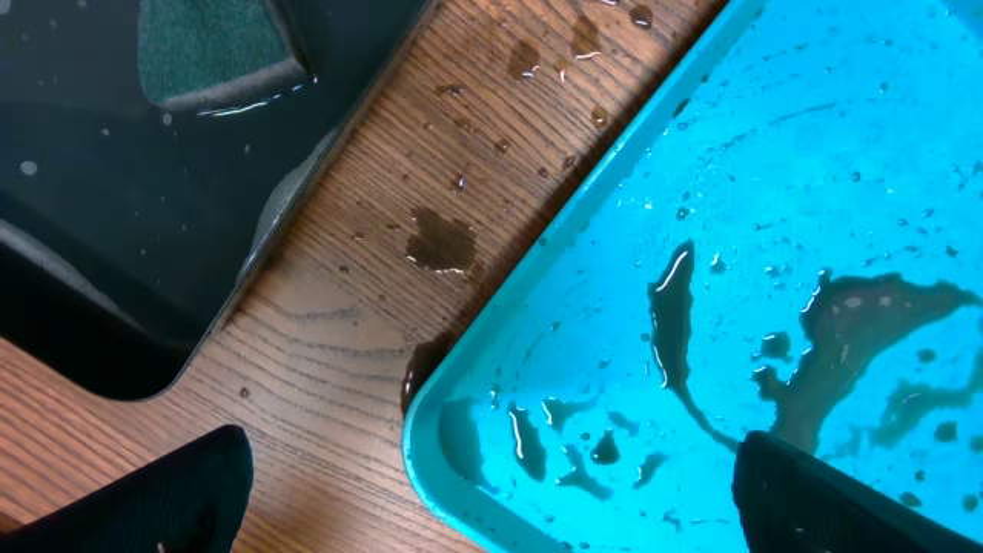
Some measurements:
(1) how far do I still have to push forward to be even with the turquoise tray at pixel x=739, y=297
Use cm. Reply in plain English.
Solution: About 11.4 centimeters, forward only.
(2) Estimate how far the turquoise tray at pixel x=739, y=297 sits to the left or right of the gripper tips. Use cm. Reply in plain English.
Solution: From here, 10.4 centimeters to the right.
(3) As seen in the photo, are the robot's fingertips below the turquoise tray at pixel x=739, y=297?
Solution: Yes.
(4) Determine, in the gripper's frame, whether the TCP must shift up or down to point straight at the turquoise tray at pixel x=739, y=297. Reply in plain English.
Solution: It's down.
